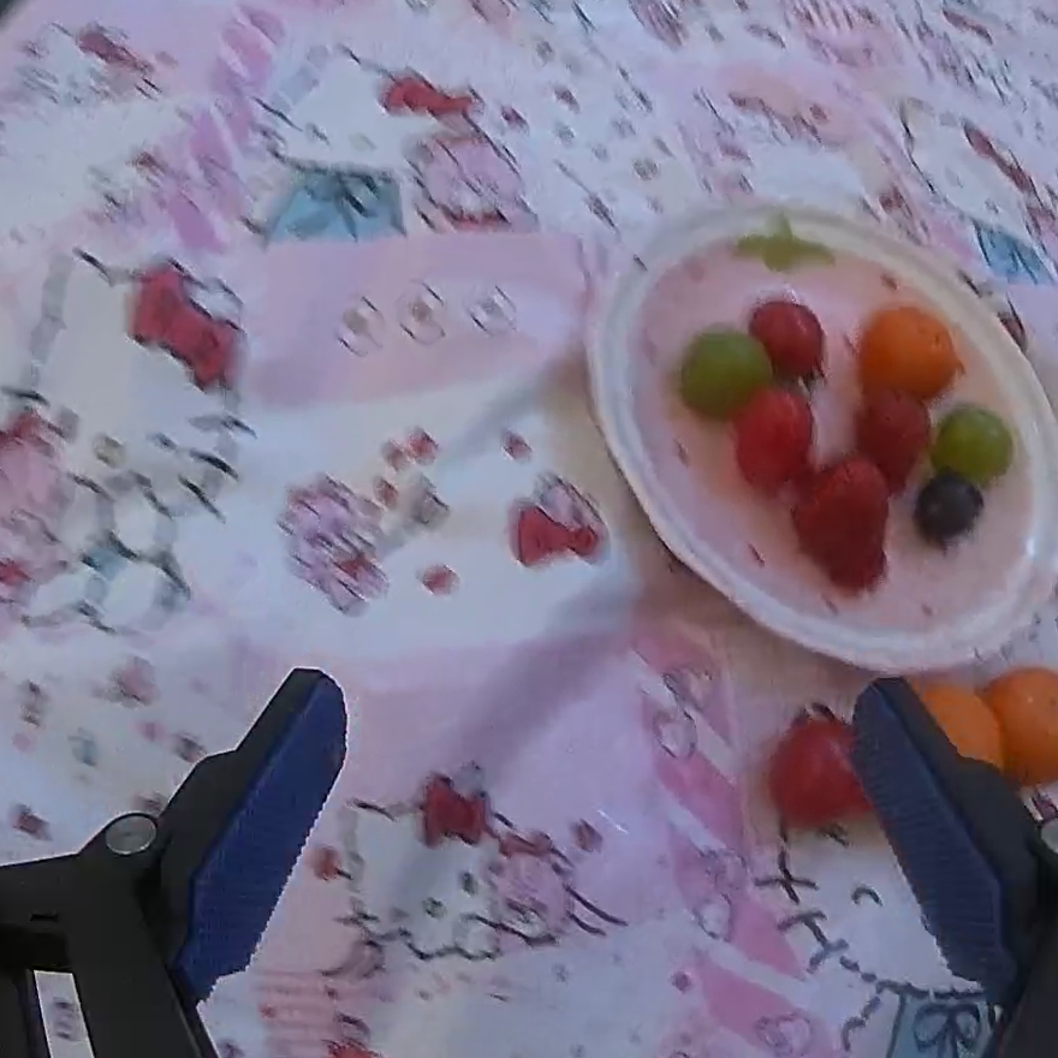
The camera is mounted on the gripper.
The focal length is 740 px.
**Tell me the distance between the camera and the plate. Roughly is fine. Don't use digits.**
twenty-three centimetres

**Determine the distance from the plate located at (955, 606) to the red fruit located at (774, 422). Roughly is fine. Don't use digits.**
nine centimetres

